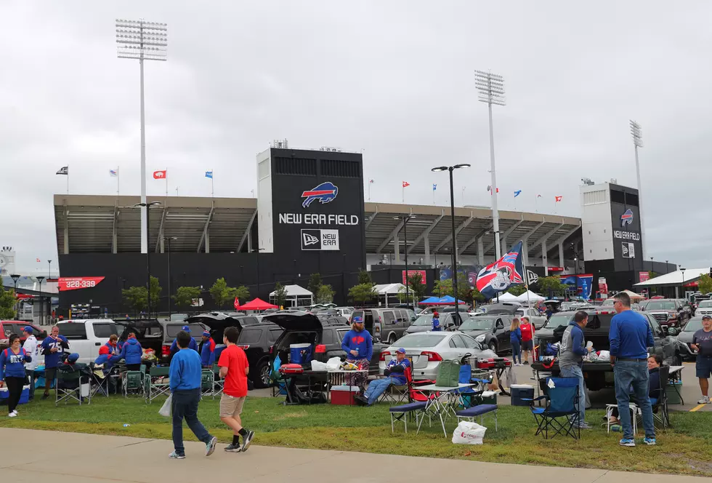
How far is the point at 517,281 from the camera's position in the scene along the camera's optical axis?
2584cm

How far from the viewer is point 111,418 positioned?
481 inches

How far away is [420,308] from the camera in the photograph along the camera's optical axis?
5388 cm

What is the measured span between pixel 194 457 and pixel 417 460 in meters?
2.87

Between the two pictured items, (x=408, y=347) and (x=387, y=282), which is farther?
(x=387, y=282)

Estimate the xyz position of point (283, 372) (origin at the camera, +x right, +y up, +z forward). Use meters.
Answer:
(-1.42, -2.57, 13.28)

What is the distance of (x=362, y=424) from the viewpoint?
1074cm

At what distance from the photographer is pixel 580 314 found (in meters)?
10.0

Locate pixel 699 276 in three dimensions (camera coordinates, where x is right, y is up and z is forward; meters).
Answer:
(28.15, -2.83, 55.28)

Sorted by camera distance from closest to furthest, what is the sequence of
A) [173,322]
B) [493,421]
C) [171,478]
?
[171,478], [493,421], [173,322]

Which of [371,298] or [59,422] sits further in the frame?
[371,298]

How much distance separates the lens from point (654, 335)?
13.9 m

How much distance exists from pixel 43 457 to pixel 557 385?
271 inches

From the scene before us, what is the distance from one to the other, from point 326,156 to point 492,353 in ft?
193

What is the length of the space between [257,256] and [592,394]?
5621 centimetres

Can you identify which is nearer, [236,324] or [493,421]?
[493,421]

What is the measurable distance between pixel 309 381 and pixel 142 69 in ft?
175

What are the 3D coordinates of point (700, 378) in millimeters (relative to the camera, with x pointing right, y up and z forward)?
(5933, -2362, 11625)

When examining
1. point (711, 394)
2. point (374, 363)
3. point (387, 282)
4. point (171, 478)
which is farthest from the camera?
point (387, 282)

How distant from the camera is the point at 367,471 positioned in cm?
755

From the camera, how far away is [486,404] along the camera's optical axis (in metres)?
10.4

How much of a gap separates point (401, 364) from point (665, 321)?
21194mm

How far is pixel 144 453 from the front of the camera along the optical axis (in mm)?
9008
